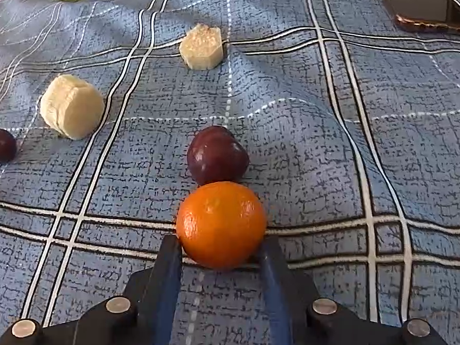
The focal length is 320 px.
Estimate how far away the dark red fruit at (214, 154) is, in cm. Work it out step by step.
True size ~ 2.6 cm
Endpoints: (187, 157), (246, 151)
Size in pixels = sqrt((246 - 187)**2 + (157 - 151)**2) = 59 px
Distance from the camera = focal length * true size / size in pixels = 320 * 2.6 / 59 = 14.1 cm
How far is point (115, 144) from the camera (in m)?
0.18
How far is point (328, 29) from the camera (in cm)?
20.8
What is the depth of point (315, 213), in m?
0.13
